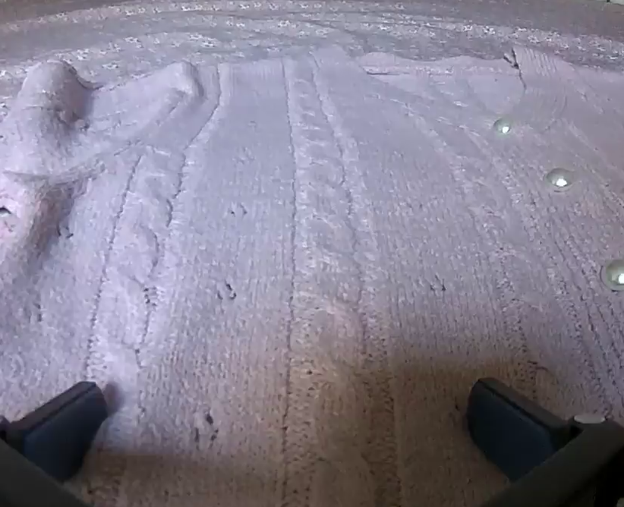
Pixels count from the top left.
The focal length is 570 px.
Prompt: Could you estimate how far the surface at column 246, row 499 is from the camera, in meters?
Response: 0.127

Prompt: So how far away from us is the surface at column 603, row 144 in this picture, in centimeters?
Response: 29.9

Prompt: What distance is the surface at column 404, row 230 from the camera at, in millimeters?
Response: 221

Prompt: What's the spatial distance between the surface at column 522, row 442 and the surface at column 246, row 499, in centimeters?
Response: 6.6

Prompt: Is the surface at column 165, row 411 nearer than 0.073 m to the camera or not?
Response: No

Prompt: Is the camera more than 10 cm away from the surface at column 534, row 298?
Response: Yes

